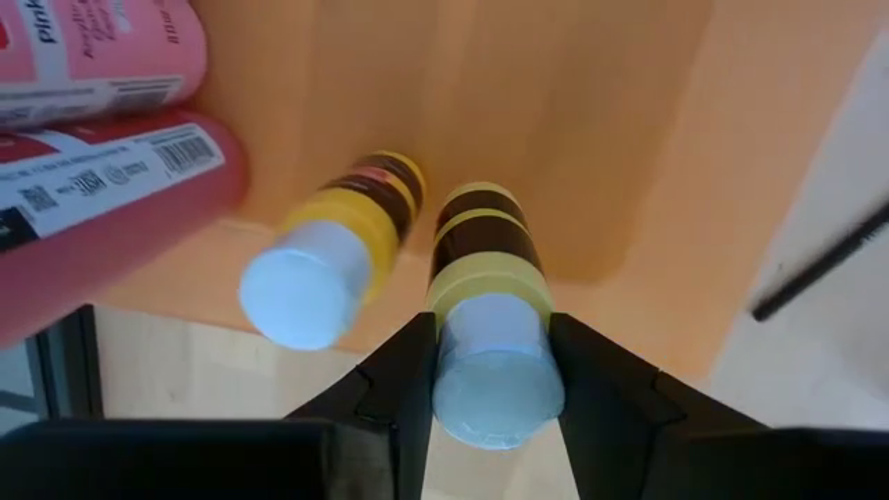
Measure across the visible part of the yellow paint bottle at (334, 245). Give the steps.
Actual span: about 3.0 cm
Edge pixels: (292, 212), (383, 283)
Apparent span = sqrt((383 - 292)^2 + (283 - 212)^2) = 115 px
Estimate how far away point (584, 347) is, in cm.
8.5
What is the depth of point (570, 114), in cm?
17.7
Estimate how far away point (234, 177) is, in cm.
18.5
